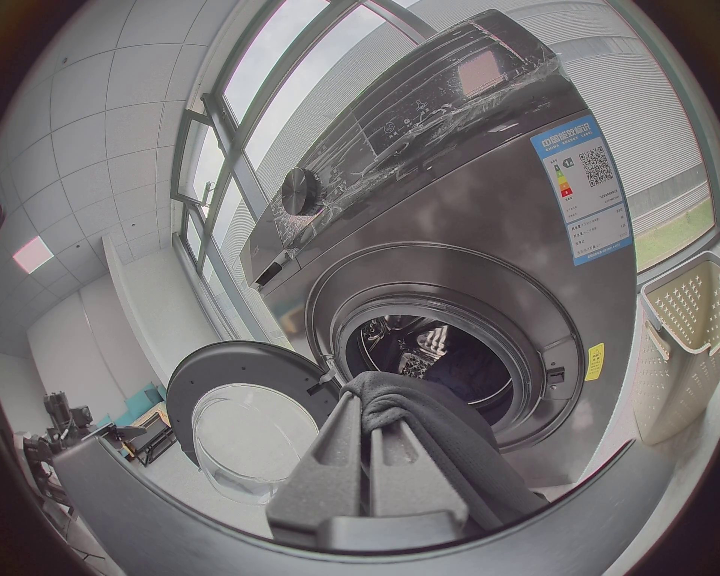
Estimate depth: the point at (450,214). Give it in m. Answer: 0.156 m
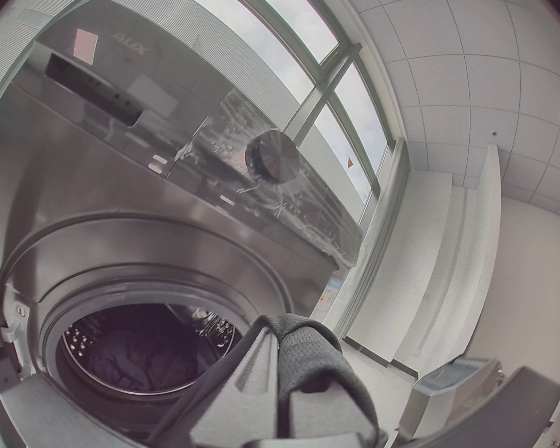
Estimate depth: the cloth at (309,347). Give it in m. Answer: 0.060 m
